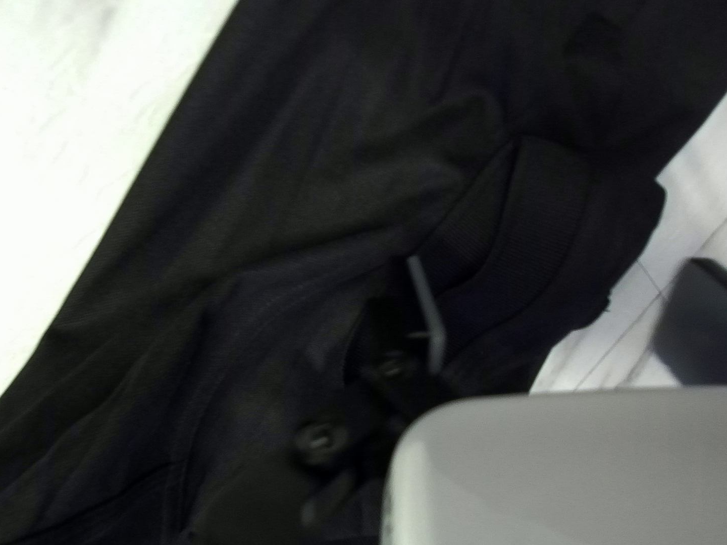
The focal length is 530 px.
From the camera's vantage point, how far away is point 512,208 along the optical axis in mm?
186

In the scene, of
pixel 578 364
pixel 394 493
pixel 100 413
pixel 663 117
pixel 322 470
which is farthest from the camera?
pixel 578 364

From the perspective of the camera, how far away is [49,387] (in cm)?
16.5

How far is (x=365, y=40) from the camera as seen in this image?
183 mm

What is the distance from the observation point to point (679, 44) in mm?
235

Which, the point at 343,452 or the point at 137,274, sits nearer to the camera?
the point at 343,452

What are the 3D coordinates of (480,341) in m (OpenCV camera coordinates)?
(0.046, 0.028, 0.217)

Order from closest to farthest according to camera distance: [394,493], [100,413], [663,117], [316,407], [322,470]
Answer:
[394,493]
[322,470]
[100,413]
[316,407]
[663,117]

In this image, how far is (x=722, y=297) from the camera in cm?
13.6

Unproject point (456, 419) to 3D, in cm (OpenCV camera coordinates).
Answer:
(1.3, 2.1, 7.6)

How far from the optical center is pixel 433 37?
18.9 cm

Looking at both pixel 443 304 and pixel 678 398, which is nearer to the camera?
pixel 678 398

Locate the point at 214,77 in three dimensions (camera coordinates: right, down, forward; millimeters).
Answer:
(-49, -64, 171)

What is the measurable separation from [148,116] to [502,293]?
13.9 centimetres

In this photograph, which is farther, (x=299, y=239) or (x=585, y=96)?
(x=585, y=96)

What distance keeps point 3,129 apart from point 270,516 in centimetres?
14.5

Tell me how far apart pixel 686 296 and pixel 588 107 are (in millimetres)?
90

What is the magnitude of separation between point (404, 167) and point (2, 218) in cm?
13.1

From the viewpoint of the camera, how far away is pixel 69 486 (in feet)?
0.51

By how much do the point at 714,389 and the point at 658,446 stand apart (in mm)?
18

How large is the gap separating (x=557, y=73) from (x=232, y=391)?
0.16 metres

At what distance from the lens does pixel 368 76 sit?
0.608 feet

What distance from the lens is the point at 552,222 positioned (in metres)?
0.20
